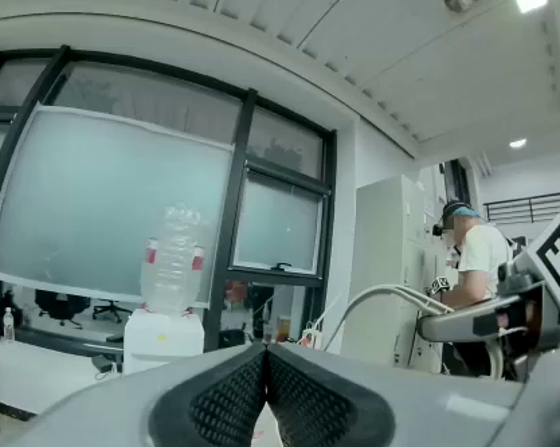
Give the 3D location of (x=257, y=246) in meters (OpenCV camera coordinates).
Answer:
(-0.171, 0.171, 1.505)

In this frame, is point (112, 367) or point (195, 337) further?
point (112, 367)

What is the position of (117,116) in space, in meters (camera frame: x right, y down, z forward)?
(-1.079, -0.769, 1.072)

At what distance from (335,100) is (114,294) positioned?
7.413ft

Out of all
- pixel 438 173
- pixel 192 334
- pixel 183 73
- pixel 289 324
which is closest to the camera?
pixel 192 334

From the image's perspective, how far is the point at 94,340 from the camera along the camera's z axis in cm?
93.3

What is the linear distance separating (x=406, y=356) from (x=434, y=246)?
88.3 centimetres

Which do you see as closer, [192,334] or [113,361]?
[192,334]

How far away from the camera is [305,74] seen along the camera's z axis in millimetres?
1489

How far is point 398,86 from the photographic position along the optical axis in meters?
1.633

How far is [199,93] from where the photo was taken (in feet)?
4.644

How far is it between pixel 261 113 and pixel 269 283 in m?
1.460

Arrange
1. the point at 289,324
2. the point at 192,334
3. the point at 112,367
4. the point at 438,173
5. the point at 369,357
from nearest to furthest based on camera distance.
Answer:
the point at 192,334, the point at 112,367, the point at 369,357, the point at 289,324, the point at 438,173

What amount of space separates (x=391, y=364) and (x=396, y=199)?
1.072 meters

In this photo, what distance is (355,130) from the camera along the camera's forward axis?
1768mm

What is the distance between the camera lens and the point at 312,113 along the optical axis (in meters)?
1.797

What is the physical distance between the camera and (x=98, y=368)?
2.318ft

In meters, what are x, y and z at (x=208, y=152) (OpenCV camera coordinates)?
(-0.504, -0.523, 1.387)

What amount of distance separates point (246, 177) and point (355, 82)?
1401 mm

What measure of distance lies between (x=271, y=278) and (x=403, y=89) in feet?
6.993

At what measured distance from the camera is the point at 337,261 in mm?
1630

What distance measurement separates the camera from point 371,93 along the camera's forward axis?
179.3 cm
